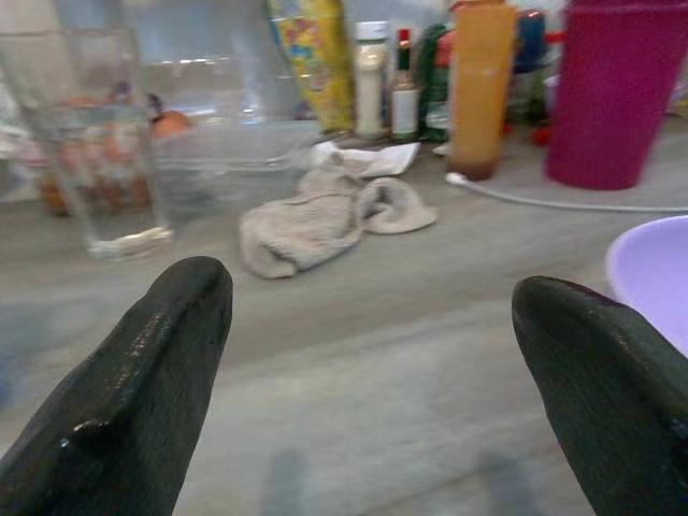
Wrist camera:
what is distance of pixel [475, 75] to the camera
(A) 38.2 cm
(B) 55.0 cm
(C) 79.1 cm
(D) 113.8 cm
(A) 38.2 cm
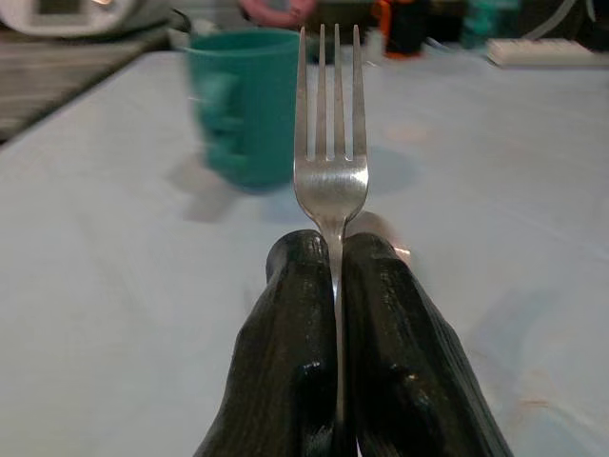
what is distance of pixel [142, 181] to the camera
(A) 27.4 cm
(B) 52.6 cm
(A) 27.4 cm
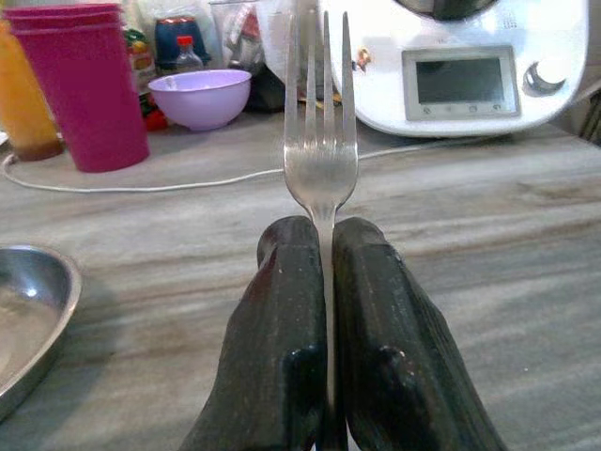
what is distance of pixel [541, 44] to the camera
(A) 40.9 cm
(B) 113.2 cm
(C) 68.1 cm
(A) 40.9 cm
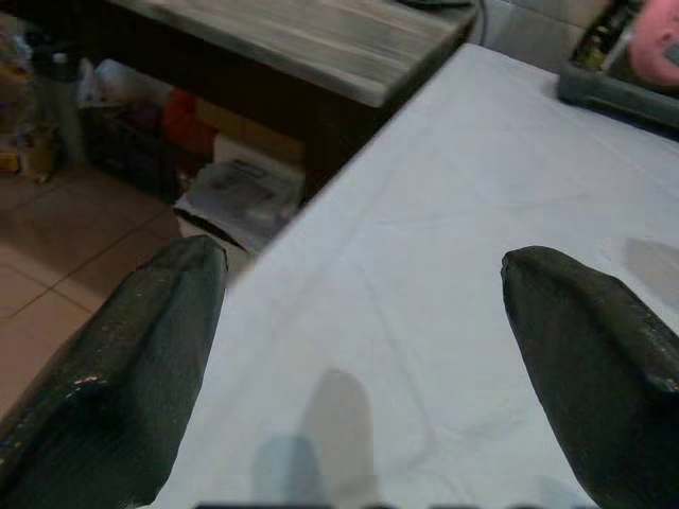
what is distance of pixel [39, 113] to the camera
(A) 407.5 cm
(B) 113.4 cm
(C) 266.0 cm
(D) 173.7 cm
(B) 113.4 cm
